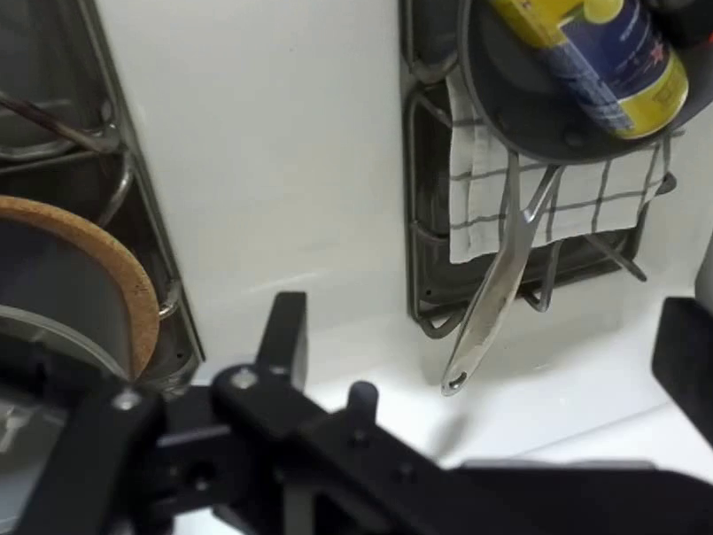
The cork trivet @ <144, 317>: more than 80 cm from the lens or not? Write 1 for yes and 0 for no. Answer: 0
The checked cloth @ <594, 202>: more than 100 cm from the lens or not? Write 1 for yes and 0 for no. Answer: 0
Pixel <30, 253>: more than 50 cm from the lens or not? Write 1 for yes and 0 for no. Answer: 0
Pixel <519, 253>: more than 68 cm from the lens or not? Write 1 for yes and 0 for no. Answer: 0
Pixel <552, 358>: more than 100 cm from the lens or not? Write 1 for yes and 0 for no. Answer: 0
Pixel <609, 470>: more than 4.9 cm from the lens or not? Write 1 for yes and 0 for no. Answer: 1
